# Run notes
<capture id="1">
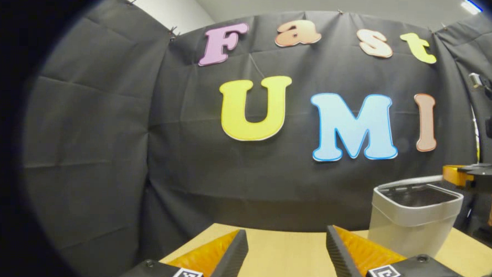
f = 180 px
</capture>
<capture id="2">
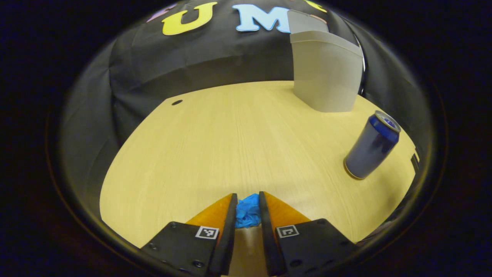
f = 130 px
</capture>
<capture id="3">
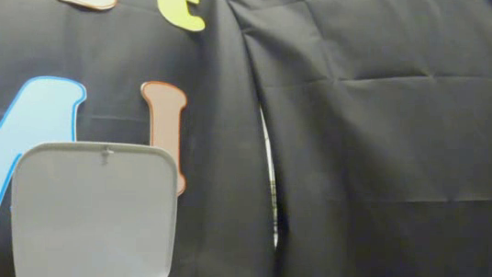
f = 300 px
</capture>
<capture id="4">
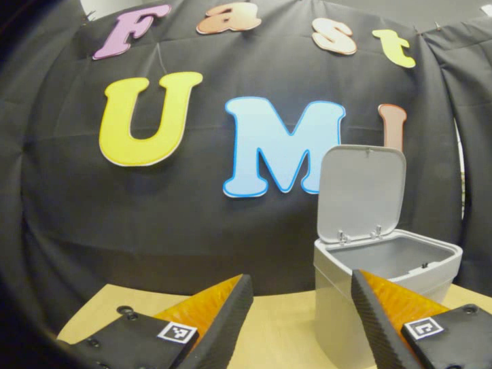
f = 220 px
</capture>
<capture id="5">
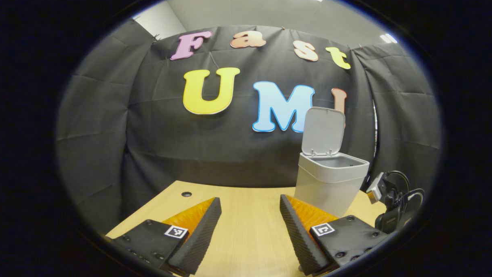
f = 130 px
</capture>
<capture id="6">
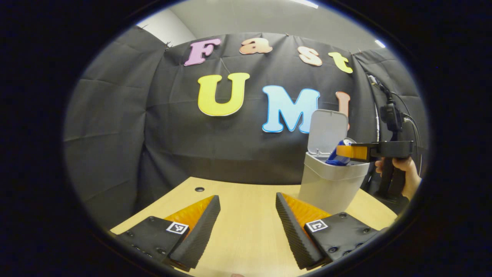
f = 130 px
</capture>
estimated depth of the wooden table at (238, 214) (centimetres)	44
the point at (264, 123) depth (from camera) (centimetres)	65
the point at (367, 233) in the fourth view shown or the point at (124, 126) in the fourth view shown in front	point at (367, 233) in the fourth view shown
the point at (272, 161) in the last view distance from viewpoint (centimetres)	67
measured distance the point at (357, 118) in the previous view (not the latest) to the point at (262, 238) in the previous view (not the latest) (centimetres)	93
